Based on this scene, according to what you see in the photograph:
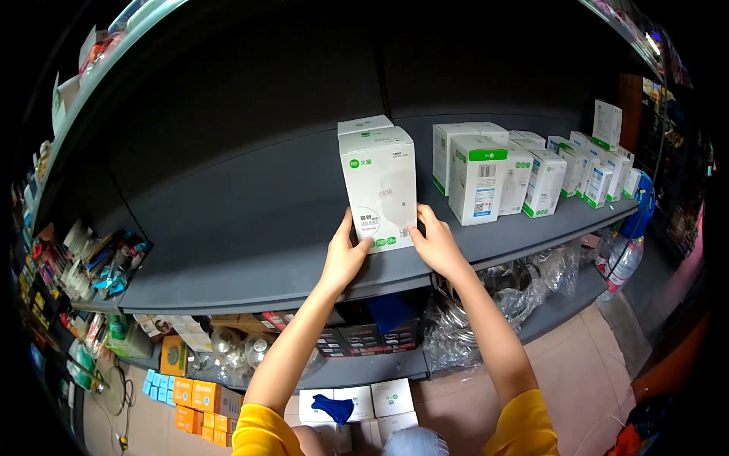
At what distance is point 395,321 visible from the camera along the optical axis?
53.1cm

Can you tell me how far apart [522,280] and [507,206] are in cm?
23.3

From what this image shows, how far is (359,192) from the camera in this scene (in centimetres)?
34.0

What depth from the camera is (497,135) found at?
1.483 ft

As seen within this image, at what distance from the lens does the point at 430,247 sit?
326 mm

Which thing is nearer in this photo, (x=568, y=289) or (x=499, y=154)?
(x=499, y=154)

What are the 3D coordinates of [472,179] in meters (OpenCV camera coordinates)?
(0.190, -0.087, 0.378)

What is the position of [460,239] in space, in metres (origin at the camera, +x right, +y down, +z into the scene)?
(0.184, 0.021, 0.427)

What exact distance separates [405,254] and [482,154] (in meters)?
0.22

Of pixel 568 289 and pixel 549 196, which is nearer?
pixel 549 196

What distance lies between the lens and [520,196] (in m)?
0.42

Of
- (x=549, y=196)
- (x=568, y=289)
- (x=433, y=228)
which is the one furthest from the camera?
(x=568, y=289)

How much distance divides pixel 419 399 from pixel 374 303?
0.47 metres

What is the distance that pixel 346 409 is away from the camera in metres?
0.48

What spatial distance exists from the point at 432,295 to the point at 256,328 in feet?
1.80

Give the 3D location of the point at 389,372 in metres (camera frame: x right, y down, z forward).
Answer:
(0.072, 0.424, 0.593)

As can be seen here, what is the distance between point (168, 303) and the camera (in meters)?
0.39

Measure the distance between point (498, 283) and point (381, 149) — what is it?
504mm

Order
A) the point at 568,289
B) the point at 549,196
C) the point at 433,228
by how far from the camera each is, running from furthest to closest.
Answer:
1. the point at 568,289
2. the point at 549,196
3. the point at 433,228

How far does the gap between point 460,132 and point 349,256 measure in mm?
356

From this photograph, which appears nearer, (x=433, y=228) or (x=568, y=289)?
(x=433, y=228)

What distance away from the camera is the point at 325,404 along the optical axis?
488 mm

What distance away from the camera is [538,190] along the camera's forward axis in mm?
388
